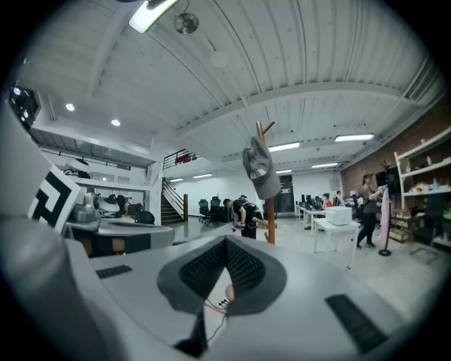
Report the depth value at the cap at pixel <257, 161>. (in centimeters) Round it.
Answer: about 42 cm
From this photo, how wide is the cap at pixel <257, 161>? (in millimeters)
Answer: about 115 mm
